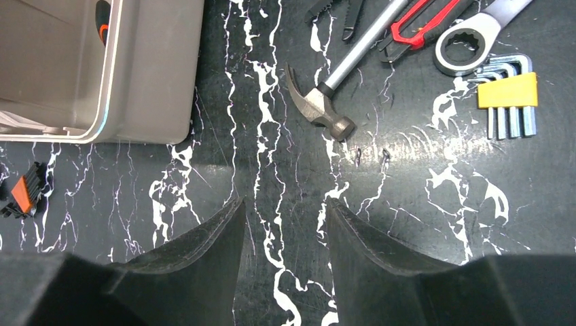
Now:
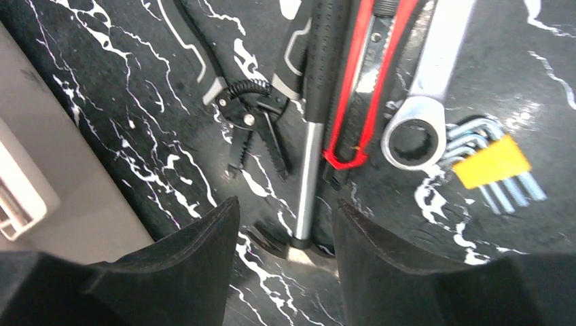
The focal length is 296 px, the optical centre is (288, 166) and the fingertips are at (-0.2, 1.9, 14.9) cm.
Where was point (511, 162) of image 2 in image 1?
[524, 95]
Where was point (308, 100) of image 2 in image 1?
out of view
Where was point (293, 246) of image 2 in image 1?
[318, 89]
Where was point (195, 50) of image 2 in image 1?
out of view
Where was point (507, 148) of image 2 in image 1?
[528, 83]
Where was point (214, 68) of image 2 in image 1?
out of view
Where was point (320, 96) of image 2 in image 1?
out of view
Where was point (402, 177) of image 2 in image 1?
[434, 81]
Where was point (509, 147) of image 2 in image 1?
[530, 82]
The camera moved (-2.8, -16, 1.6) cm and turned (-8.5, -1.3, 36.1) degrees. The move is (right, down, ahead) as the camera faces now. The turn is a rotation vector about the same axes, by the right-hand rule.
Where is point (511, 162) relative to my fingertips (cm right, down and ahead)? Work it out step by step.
In image 1: (524, 95)
Lens distortion: small
Corrected for the turn = (524, 95) rotated by (8.5, 1.3, -36.1) degrees = (445, -97)
Parallax in y = -97 - 162 = -259 px
Pixels from centre = -97 - 166 = -263 px
Depth = (focal length · move down - pixels from centre · move ahead) / parallax = (296 · (-16) - (-263) · 1.6) / (-259) = (-4736 - (-420.8)) / (-259) = -4315.2 / (-259) = 16.7 cm
Right of the camera ≈ 12.8 cm
Down from the camera ≈ -0.2 cm
From the fingertips = (right, down, depth) - fingertips = (12.8, -0.2, 16.7) - (-0.2, 1.9, 14.9) = (13.0, -2.1, 1.8) cm
Would closing now pinch that exact spot? no
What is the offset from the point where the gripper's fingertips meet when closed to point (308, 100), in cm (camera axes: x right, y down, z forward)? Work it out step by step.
In image 1: out of view, so can't triangulate
Depth by eye ≈ 17.6 cm
Right of the camera = (x - centre x) · depth / focal length = (308 - 288) · 17.6 / 296 = 1.2 cm
Down from the camera = (y - centre y) · depth / focal length = (100 - 166) · 17.6 / 296 = -3.9 cm
From the fingertips = (right, down, depth) - fingertips = (1.2, -3.9, 17.6) - (-0.2, 1.9, 14.9) = (1.4, -5.8, 2.7) cm
Would closing now pinch that exact spot? no
